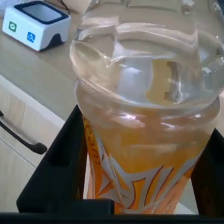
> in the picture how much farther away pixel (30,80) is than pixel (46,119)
52 mm
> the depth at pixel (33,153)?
399 mm
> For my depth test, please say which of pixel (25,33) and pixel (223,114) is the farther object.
Pixel (223,114)
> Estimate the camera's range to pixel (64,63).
462 mm
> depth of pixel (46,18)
449 mm
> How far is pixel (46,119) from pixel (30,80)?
97 mm
